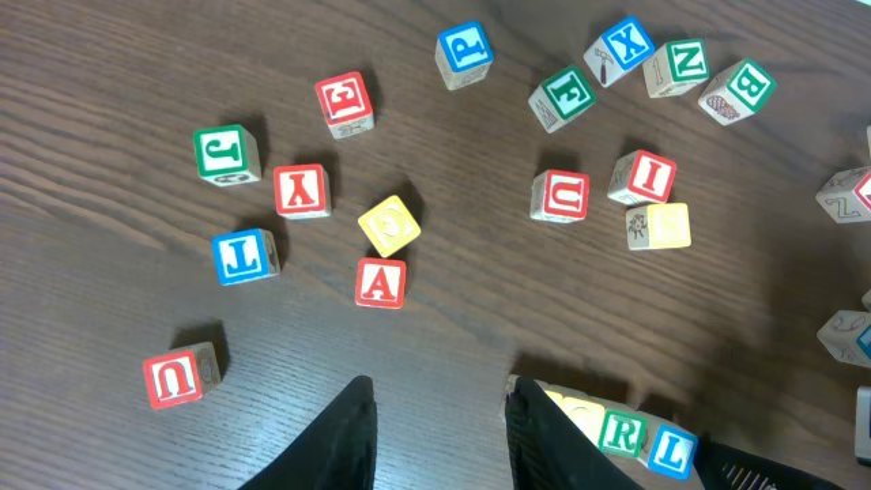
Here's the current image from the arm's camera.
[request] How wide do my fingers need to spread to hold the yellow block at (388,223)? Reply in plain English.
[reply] A gripper closing on the yellow block at (388,223) needs an opening of about 2.9 cm.
